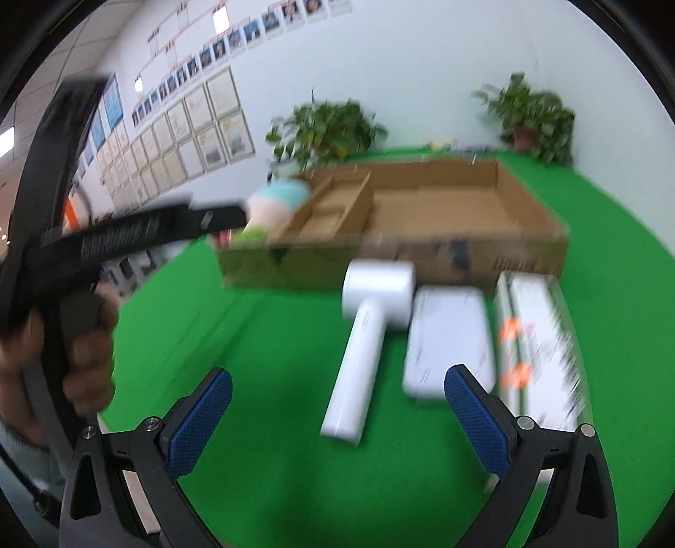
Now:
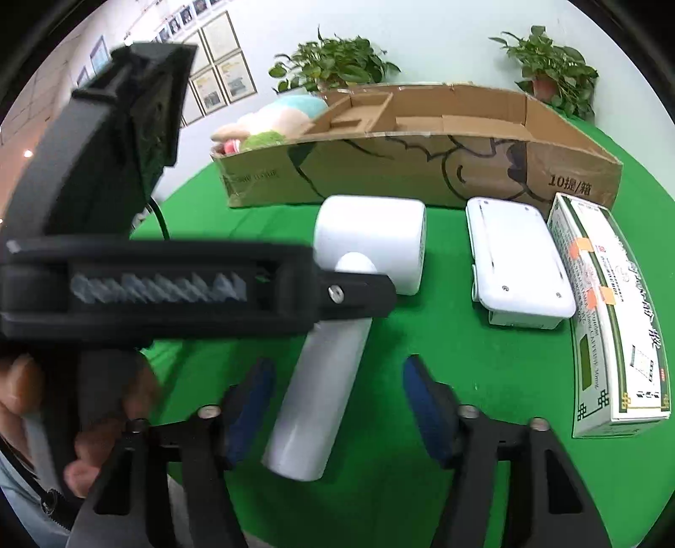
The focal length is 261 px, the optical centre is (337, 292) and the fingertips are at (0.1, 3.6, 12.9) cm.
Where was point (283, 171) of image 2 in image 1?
[266, 266]
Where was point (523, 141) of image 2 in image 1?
[464, 239]
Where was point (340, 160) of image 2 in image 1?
[310, 262]
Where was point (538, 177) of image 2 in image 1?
[481, 264]
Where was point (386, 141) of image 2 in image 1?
[344, 250]
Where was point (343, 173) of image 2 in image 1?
[313, 272]
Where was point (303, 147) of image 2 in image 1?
[280, 251]
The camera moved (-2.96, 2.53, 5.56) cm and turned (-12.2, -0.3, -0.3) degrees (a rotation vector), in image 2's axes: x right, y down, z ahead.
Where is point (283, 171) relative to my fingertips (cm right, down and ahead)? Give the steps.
In image 1: (266, 266)
Lens distortion: too large to triangulate
Depth by eye: about 23.1 cm
Right of the camera: about -5.3 cm
Down from the camera: about -11.9 cm
From the fingertips = (right, down, depth) - fingertips = (-5.3, -11.9, 23.1) - (0.1, 3.6, 12.9) = (-5.4, -15.5, 10.2) cm
Between the fingers? no
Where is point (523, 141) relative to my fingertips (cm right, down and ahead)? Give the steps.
In image 1: (464, 239)
Lens distortion: too large to triangulate
Depth by eye: about 13.2 cm
Right of the camera: about 14.0 cm
Down from the camera: about -11.4 cm
From the fingertips = (right, down, depth) - fingertips = (14.0, -11.4, 13.2) - (0.1, 3.6, 12.9) = (13.9, -15.0, 0.3) cm
Between the fingers? no
